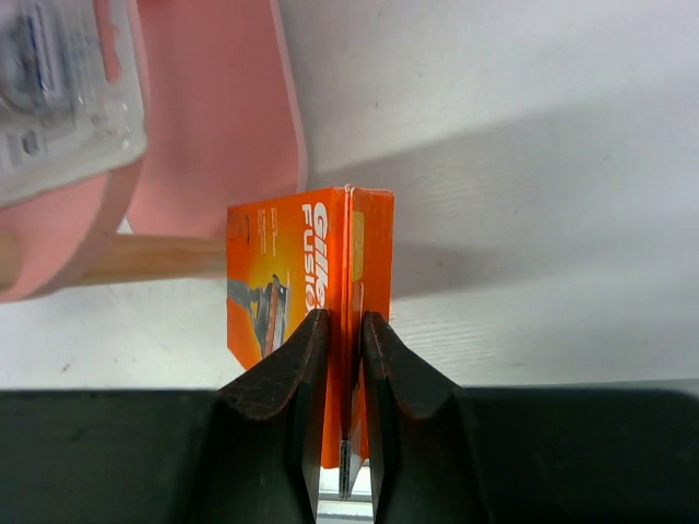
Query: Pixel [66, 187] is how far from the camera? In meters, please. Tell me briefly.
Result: Pixel [66, 187] is at a depth of 0.178 m.
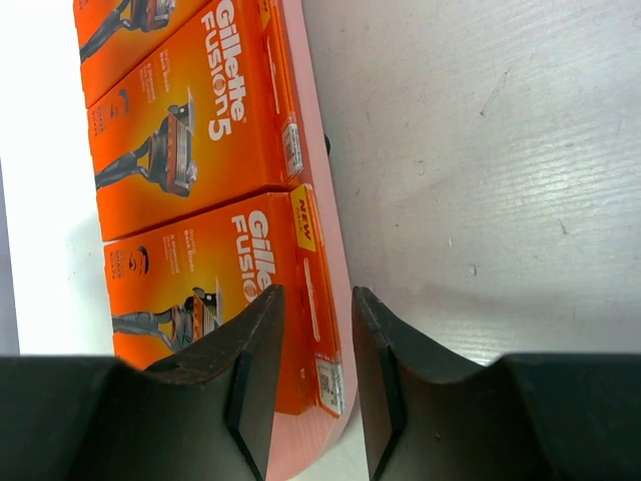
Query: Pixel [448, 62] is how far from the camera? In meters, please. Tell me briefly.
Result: Pixel [448, 62] is at a depth of 0.175 m.
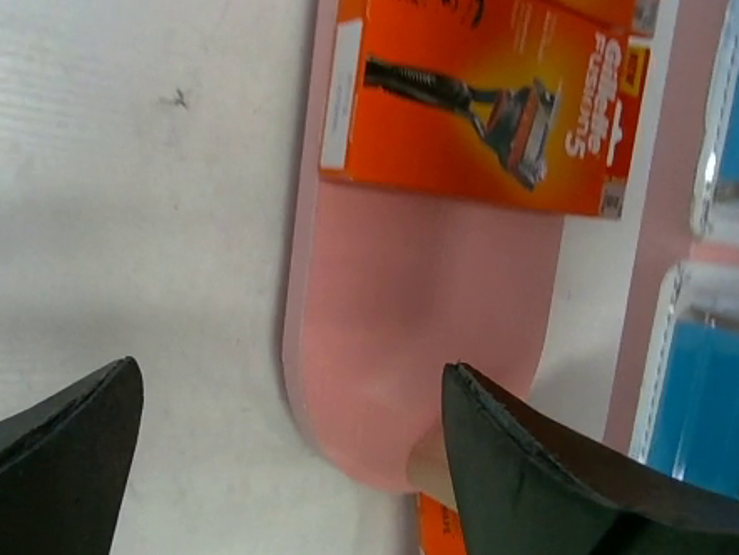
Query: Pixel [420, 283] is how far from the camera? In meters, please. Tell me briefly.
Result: Pixel [420, 283] is at a depth of 0.342 m.
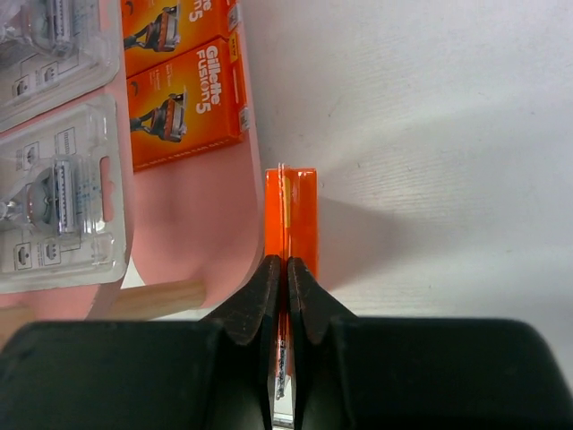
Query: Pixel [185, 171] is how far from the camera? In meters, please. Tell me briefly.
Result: Pixel [185, 171] is at a depth of 0.376 m.
